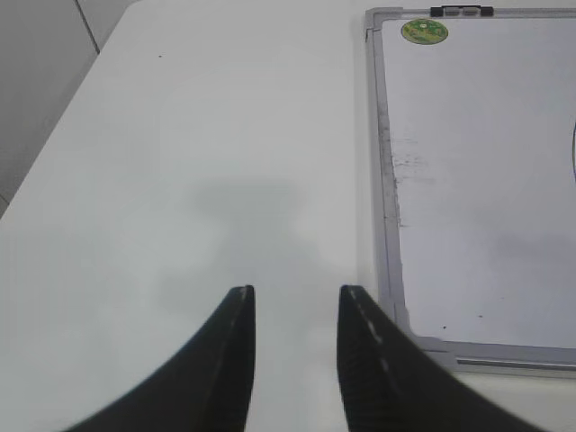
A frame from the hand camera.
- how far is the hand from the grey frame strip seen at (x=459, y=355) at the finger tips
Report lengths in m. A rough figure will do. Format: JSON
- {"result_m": 0.22}
